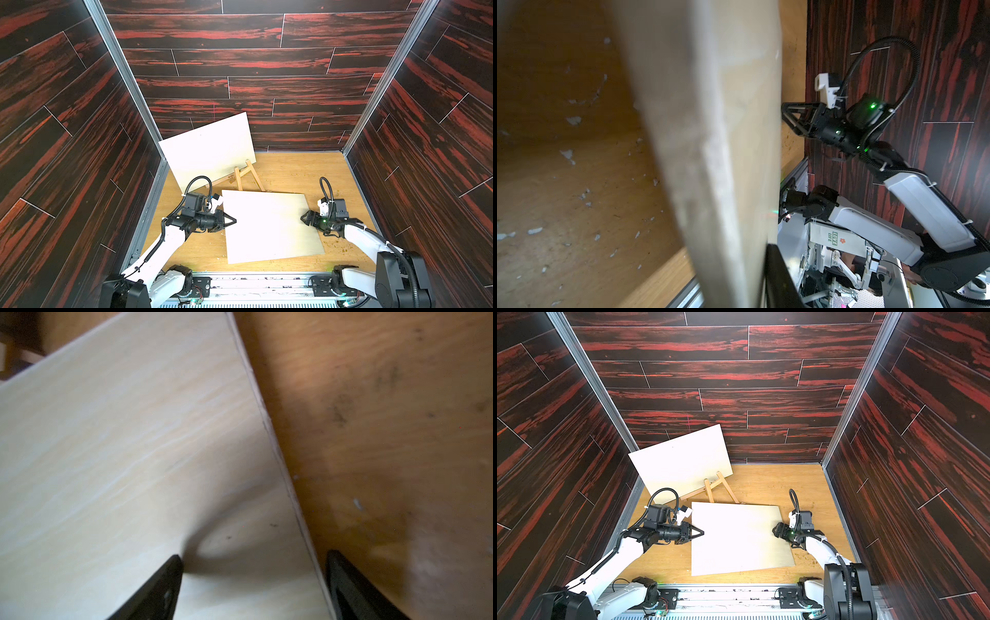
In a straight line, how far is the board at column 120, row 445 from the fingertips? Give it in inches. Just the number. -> 4.0
